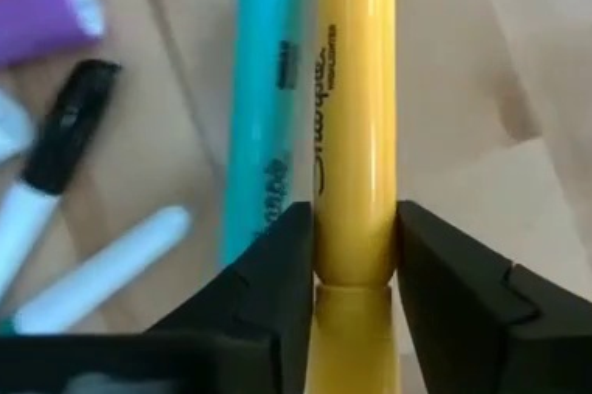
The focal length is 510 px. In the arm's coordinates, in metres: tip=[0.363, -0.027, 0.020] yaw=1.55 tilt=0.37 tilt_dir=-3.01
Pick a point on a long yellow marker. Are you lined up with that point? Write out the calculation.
Long yellow marker: at (355, 393)
Where the gripper would land: (364, 227)
Error right in the image: about -0.002 m
Error up in the image: about -0.027 m
Image right, in the arm's axes = (cos(yaw), sin(yaw)) = (cos(1.55), sin(1.55)) = (0.021, 1.000)
Image up, in the arm's axes = (-sin(yaw), cos(yaw)) = (-1.000, 0.021)
Move = error right * image right + error up * image up = -0.002 * (0.021, 1.000) + (-0.027) * (-1.000, 0.021) = (0.027, -0.003) m
Goal = tip + move = (0.363, -0.027) + (0.027, -0.003) = (0.390, -0.030) m
Distance to move = sqrt(0.027^2 + (-0.003)^2) = 0.027 m
Lined up (within 0.02 m)? 0.027 >= 0.02, so no
